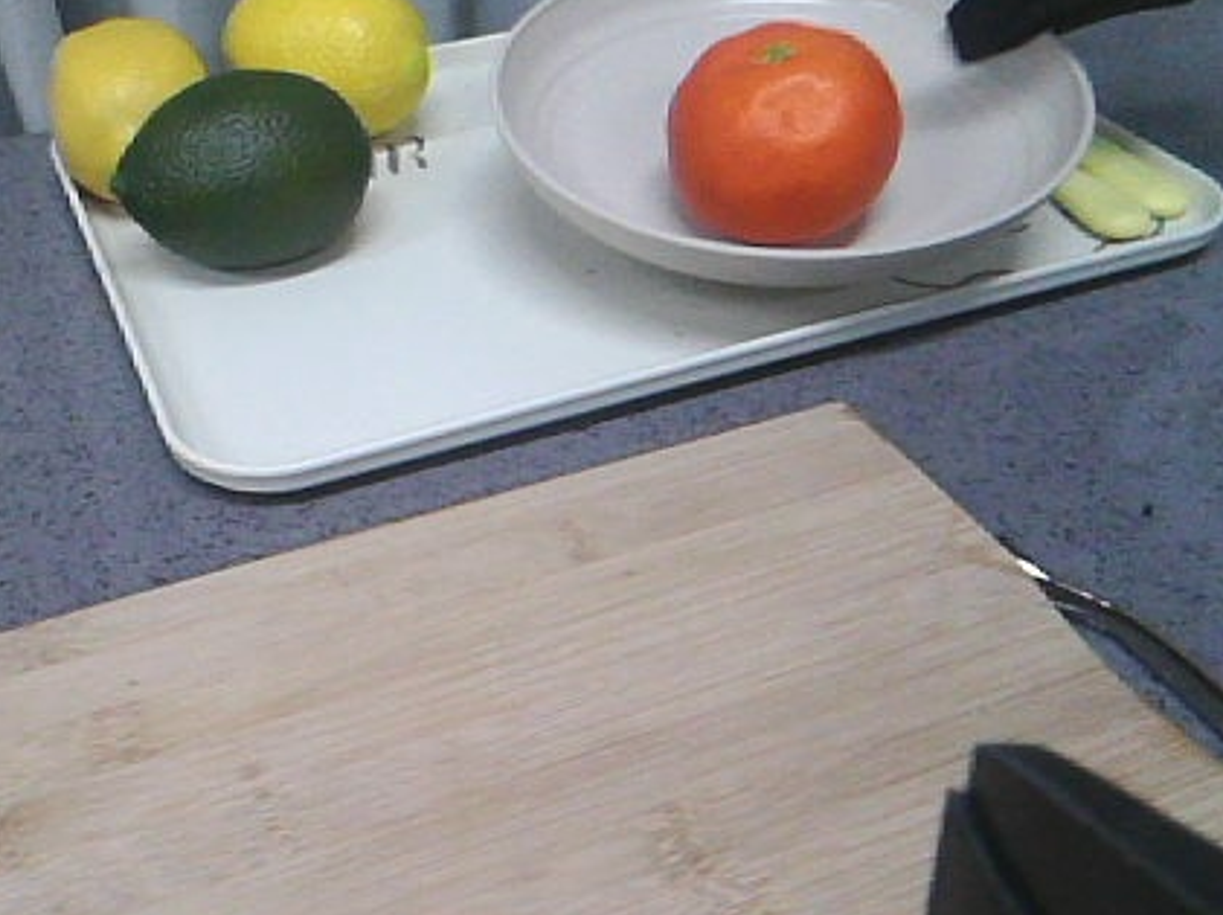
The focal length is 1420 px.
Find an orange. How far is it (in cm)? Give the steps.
Position in the image: (785, 123)
Edge pixels: (669, 133), (901, 133)
Apparent size = 901 - 669 = 232 px
Real size: about 7.1 cm
Distance from the camera = focal length * real size / apparent size = 1420 * 7.1 / 232 = 43.5 cm
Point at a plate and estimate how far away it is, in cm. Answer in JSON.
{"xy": [594, 65], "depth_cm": 55.1}
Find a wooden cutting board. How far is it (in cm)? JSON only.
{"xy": [445, 872], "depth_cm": 29.1}
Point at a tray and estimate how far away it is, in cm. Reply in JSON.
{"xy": [463, 320], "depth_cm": 47.3}
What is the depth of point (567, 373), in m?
0.445
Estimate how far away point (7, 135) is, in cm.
61.8
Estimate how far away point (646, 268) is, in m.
0.493
